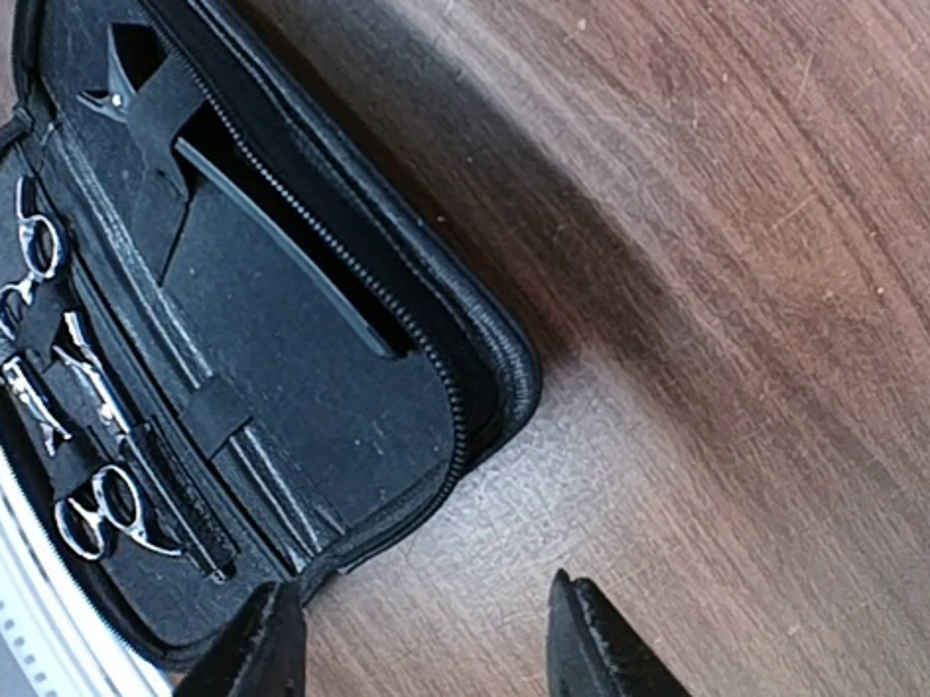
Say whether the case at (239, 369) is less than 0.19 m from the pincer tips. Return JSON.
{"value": true}
